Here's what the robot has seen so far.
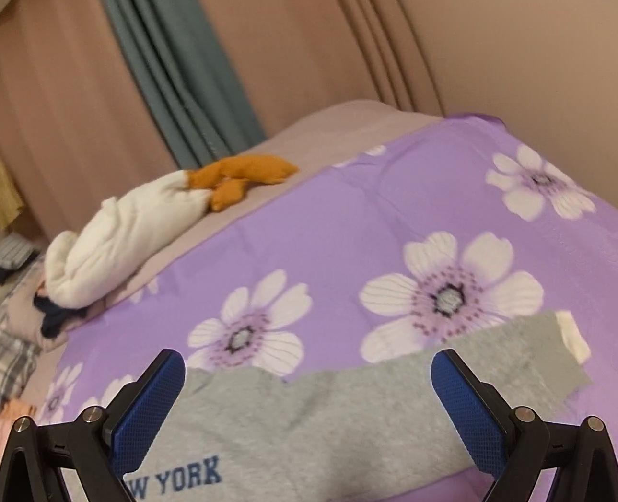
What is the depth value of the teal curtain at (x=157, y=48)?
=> Approximately 37.7 inches.
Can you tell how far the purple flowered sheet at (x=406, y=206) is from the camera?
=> Approximately 19.2 inches.
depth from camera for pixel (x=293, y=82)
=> Approximately 45.9 inches.
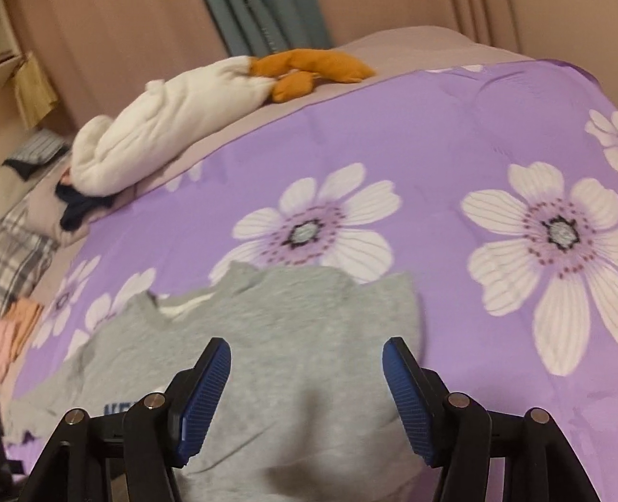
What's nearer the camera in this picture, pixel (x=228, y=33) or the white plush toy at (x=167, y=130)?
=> The white plush toy at (x=167, y=130).
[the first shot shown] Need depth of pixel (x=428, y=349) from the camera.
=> Approximately 10.9 inches.
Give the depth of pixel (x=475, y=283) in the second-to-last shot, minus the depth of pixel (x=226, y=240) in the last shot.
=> -3.5 inches.
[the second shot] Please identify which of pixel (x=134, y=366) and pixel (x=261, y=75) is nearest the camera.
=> Pixel (x=134, y=366).
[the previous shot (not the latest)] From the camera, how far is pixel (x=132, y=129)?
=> Approximately 45.2 inches.
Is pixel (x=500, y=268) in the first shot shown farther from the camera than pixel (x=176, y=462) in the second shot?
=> Yes.
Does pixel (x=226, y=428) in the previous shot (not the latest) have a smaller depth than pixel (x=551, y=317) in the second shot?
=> No.
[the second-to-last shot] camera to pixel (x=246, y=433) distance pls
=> Approximately 10.5 inches.
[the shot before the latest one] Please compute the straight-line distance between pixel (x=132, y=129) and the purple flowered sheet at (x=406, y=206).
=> Approximately 51.4 inches.
